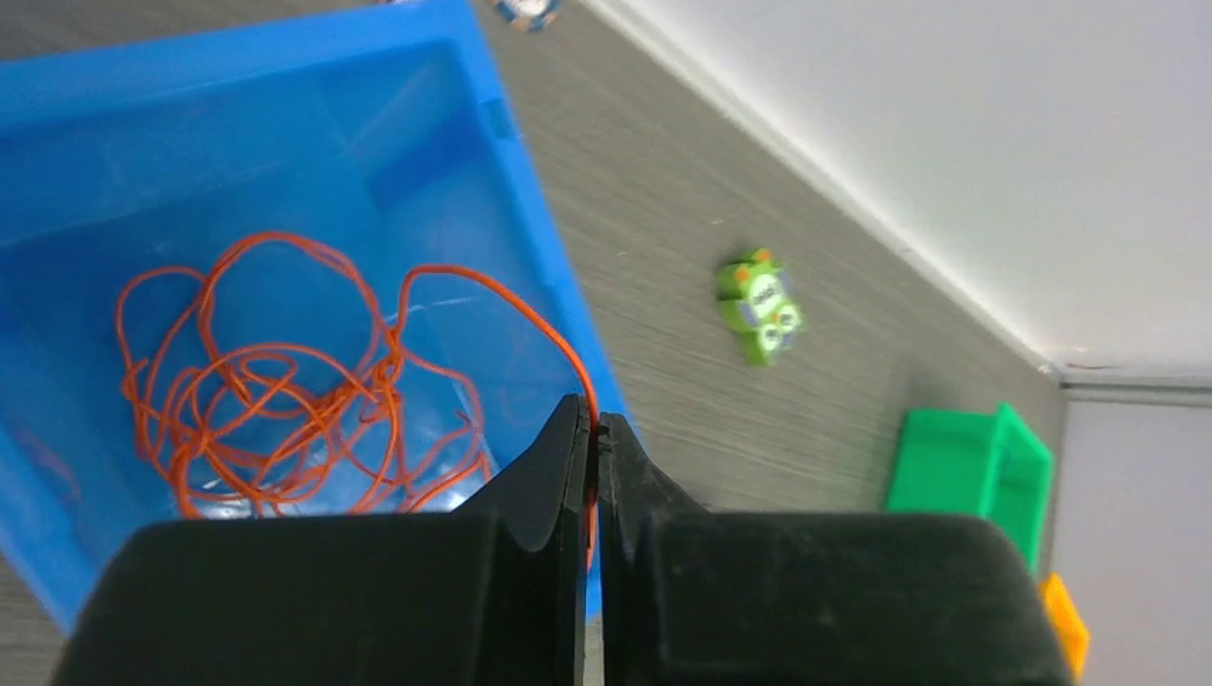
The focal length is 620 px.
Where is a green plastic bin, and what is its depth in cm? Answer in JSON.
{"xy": [974, 460], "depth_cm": 47.8}
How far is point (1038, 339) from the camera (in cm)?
71.2
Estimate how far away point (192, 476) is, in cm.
22.6
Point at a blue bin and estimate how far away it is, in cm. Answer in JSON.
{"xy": [322, 127], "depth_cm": 23.0}
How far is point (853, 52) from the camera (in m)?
0.36
